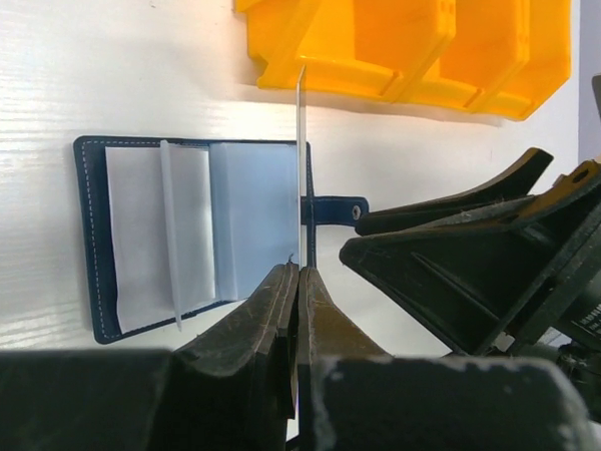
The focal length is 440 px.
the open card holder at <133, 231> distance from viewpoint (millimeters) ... 233
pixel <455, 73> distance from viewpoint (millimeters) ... 404
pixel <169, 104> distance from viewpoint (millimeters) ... 250
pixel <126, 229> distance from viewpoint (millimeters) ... 230
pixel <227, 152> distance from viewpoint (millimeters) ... 266
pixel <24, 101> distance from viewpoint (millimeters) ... 205
